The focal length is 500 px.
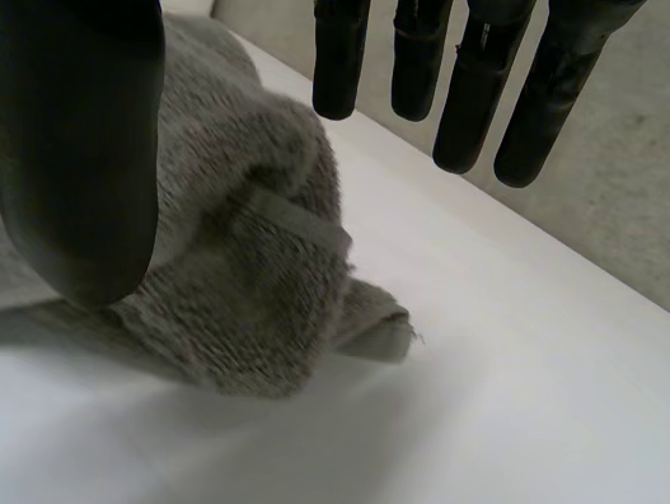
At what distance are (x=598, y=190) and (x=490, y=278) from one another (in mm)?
230

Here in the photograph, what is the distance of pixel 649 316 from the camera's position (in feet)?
1.617

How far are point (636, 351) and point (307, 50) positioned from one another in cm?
59.4

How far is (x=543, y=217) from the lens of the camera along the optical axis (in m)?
0.592

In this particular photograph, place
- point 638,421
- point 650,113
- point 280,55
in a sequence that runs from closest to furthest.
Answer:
point 638,421, point 650,113, point 280,55

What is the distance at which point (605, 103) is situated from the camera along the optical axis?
53.7cm

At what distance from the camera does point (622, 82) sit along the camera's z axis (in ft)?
1.722

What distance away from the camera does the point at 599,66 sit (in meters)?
0.536

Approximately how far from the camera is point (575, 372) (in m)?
0.352

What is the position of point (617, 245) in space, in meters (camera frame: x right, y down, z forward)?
(0.311, -0.008, 0.550)

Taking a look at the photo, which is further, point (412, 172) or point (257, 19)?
point (257, 19)

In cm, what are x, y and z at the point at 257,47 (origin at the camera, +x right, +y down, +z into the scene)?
(-12.5, -32.9, 80.2)

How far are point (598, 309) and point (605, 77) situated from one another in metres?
0.258

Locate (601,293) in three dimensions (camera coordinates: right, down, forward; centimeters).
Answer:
(26.2, 4.1, 49.1)

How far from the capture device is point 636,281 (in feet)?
1.788

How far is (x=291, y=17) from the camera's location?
0.764 meters

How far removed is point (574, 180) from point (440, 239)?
0.231 m

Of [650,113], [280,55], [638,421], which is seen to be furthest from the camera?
[280,55]

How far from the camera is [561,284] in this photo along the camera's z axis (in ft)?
1.536

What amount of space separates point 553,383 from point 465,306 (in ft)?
0.253

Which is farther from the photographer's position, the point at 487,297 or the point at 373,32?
the point at 373,32

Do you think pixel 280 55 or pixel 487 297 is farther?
pixel 280 55

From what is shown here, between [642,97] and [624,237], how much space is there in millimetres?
147
